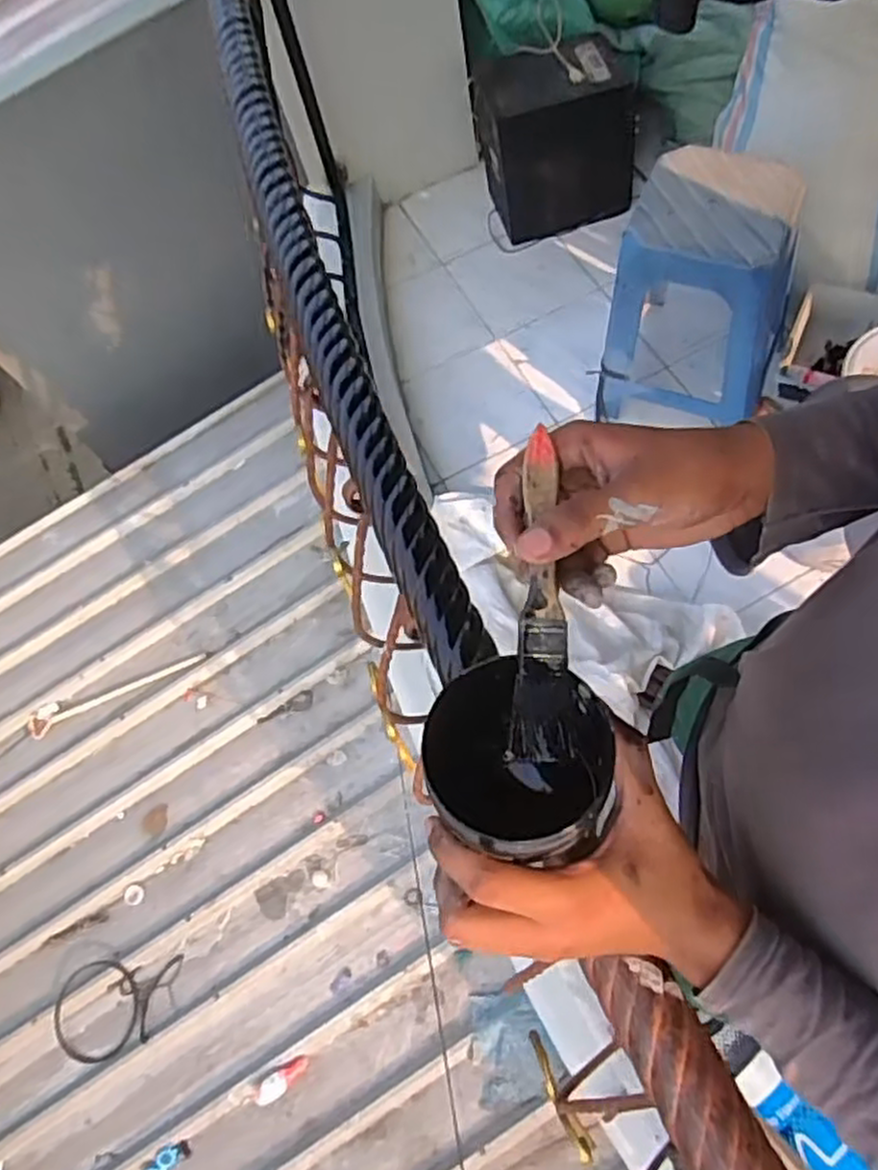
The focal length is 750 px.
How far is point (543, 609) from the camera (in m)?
0.34
